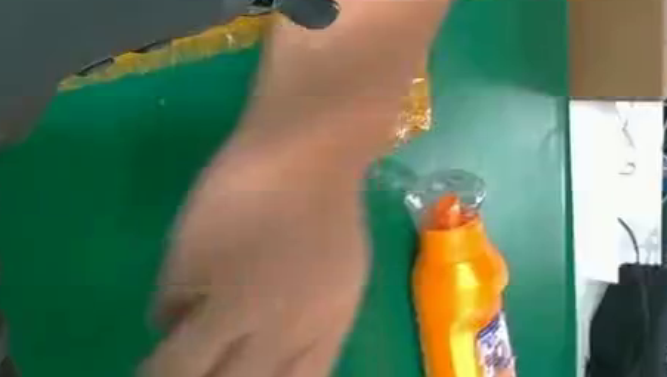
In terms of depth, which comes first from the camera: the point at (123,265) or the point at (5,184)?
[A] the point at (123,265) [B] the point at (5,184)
[B]
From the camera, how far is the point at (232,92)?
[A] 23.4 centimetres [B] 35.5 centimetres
[B]
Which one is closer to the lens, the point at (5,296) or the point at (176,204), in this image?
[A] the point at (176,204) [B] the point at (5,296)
[B]
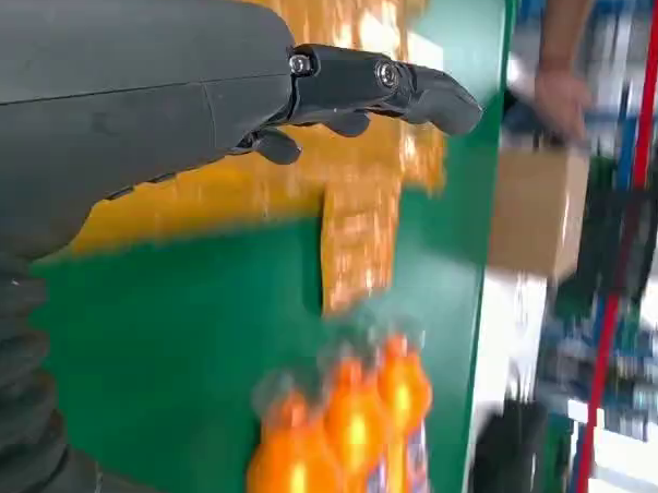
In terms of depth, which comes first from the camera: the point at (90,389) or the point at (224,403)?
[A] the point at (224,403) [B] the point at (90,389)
[B]
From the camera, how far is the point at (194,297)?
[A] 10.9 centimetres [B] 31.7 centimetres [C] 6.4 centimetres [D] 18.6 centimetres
[B]
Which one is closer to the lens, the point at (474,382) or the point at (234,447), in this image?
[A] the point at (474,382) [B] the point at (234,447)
[B]
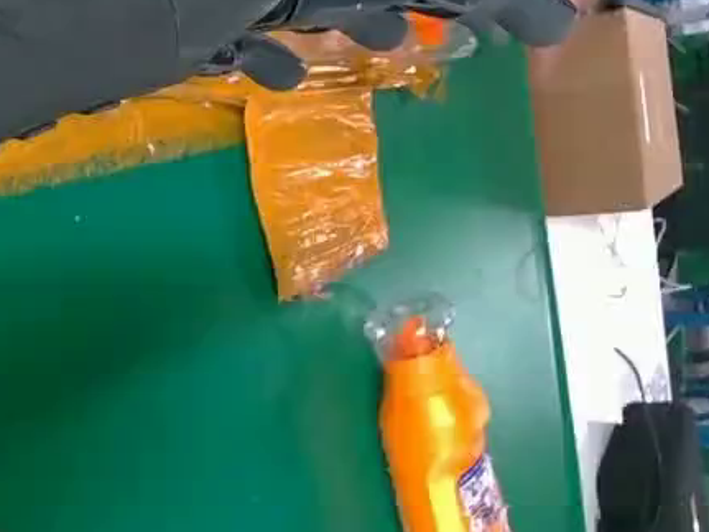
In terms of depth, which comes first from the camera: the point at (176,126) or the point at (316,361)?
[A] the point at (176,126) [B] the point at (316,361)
[A]
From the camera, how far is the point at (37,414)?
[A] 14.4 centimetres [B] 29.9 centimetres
[B]
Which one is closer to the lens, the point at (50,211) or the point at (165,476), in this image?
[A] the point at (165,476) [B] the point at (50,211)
[B]
